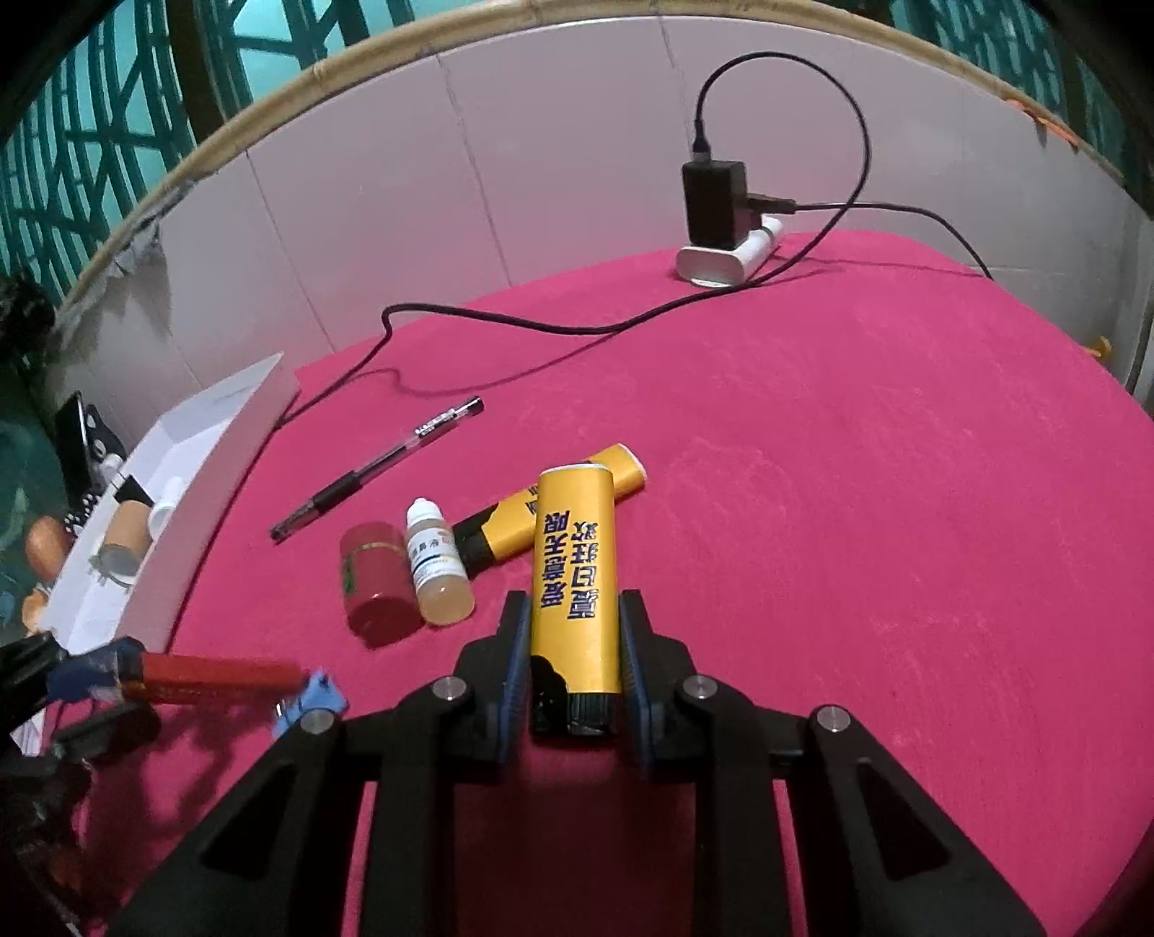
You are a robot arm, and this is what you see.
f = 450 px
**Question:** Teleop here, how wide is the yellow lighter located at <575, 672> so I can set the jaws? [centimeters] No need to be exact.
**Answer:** 2 centimeters

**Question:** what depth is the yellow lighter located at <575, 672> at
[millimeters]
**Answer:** 103 millimeters

